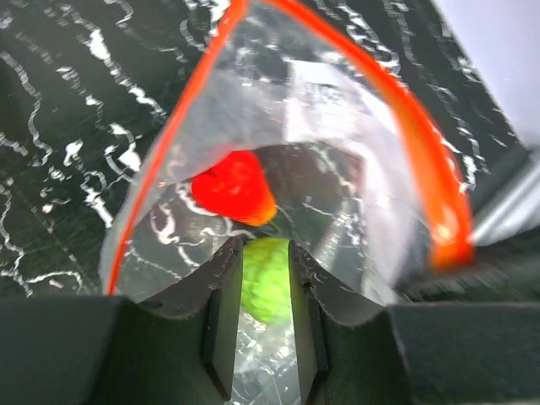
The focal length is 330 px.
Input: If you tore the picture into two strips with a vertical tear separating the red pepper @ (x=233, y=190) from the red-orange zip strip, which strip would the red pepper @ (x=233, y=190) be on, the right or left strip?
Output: left
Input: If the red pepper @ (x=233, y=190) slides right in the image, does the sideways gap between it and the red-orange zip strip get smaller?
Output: yes
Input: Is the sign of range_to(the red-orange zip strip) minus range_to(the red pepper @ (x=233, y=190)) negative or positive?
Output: negative
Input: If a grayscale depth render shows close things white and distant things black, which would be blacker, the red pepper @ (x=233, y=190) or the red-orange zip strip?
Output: the red pepper
